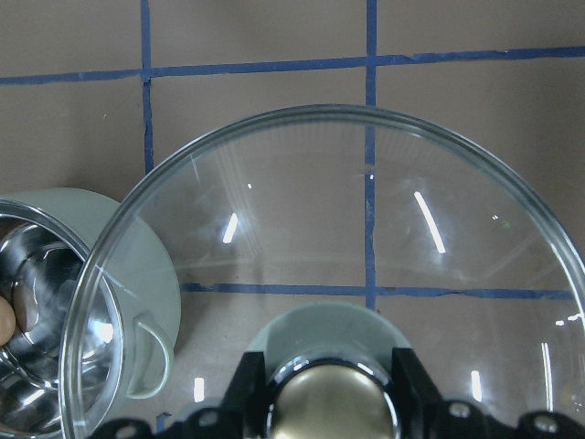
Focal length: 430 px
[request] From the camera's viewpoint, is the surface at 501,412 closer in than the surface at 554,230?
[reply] no
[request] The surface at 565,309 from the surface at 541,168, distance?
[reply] Around 5.6 inches, point to point.
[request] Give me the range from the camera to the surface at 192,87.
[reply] 18.0 inches or so.
